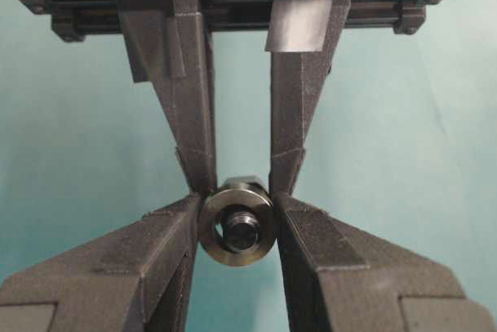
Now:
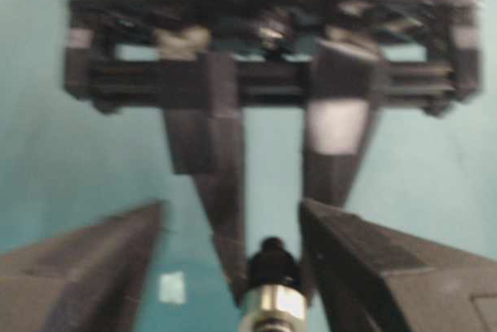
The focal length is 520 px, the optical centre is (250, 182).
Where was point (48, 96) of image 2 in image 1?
[18, 63]
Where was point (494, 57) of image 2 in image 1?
[471, 25]
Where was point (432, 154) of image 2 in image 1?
[411, 116]
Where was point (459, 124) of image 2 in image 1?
[439, 88]
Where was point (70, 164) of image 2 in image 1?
[41, 129]
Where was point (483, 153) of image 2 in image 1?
[463, 115]
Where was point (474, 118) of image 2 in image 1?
[453, 81]
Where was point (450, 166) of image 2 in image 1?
[431, 127]
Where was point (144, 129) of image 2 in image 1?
[118, 94]
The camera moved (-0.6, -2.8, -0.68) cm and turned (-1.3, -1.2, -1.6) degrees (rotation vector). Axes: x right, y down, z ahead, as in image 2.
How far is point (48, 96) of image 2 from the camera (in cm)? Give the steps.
Same point in image 1: (18, 63)
Lens distortion: small
Corrected for the turn = (18, 63) rotated by (1.3, 1.2, 1.6) degrees = (33, 45)
Disparity in y = 45 - 96 = -51 px
Pixels from centre = 45 - 182 = -137 px
Depth = (focal length * move down - pixels from centre * move ahead) / disparity = (520 * (-2.8) - (-137) * (-0.68)) / (-51) = (-1456 - 93.16) / (-51) = -1549.16 / (-51) = 30.4 cm
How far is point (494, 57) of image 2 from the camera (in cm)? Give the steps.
Same point in image 1: (471, 25)
Lens distortion: small
Corrected for the turn = (471, 25) rotated by (1.3, 1.2, 1.6) degrees = (490, 17)
Disparity in y = 17 - 57 = -40 px
Pixels from centre = 17 - 182 = -165 px
Depth = (focal length * move down - pixels from centre * move ahead) / disparity = (520 * (-2.8) - (-165) * (-0.68)) / (-40) = (-1456 - 112.2) / (-40) = -1568.2 / (-40) = 39.2 cm
